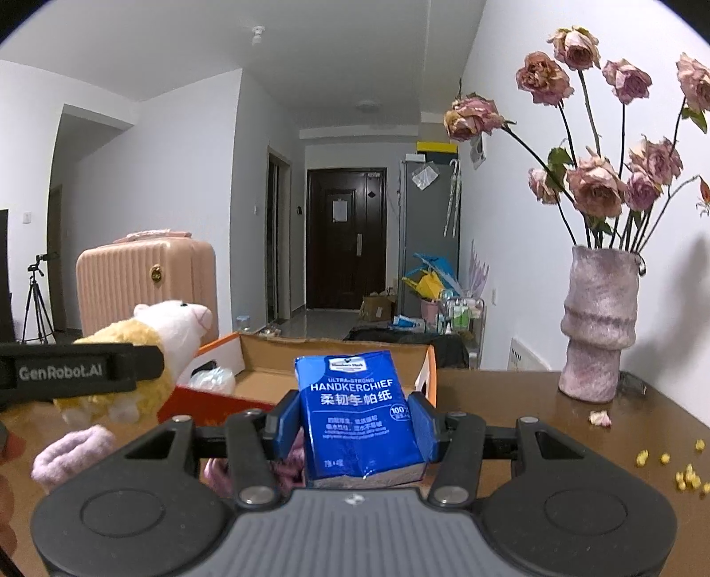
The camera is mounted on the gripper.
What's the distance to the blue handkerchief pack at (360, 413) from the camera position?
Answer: 0.13 meters
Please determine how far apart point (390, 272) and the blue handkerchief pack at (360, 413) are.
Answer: 4.76 meters
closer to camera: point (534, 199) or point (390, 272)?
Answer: Point (534, 199)
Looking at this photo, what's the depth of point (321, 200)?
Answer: 4.69 meters
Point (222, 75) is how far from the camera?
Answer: 2.32 meters
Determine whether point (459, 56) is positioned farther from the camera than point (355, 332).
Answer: Yes
